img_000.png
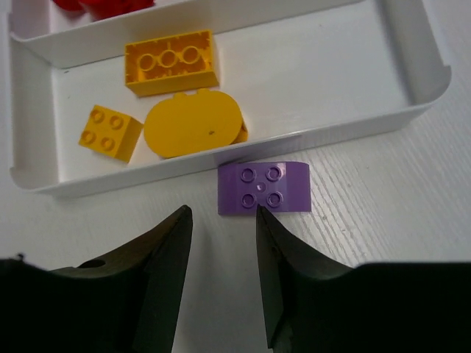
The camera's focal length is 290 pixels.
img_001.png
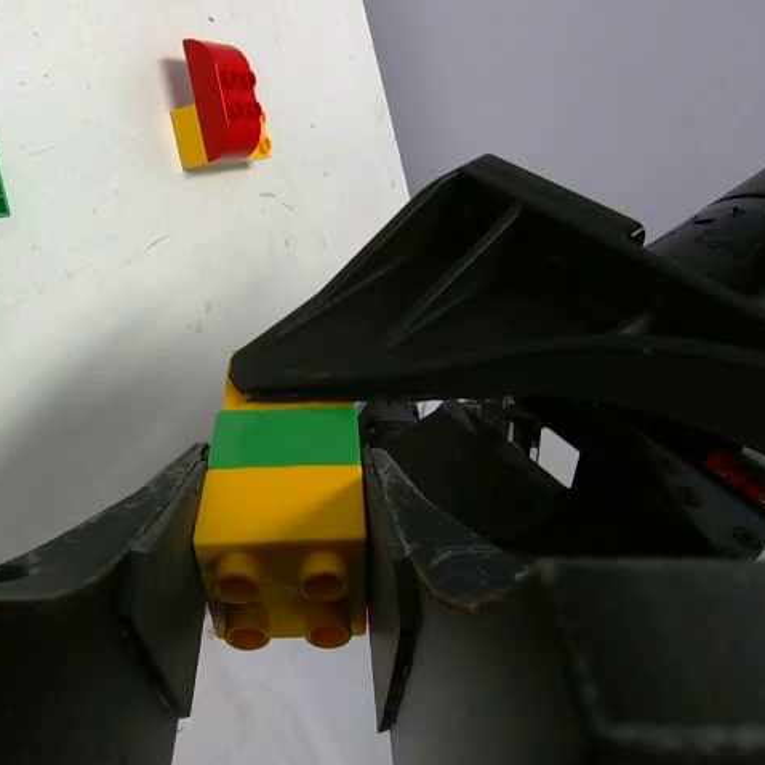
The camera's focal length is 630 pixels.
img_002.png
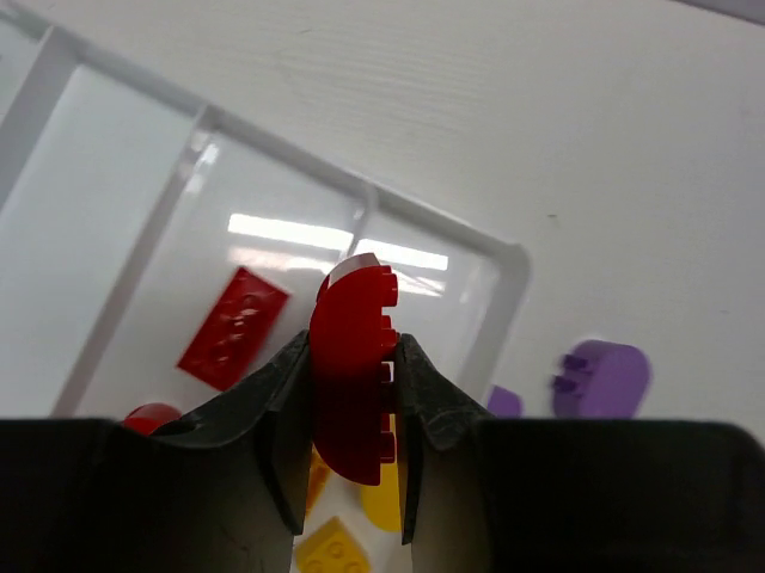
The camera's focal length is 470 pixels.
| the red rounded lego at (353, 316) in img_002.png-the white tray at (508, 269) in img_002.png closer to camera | The red rounded lego |
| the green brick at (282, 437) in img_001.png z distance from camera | 0.133 m |
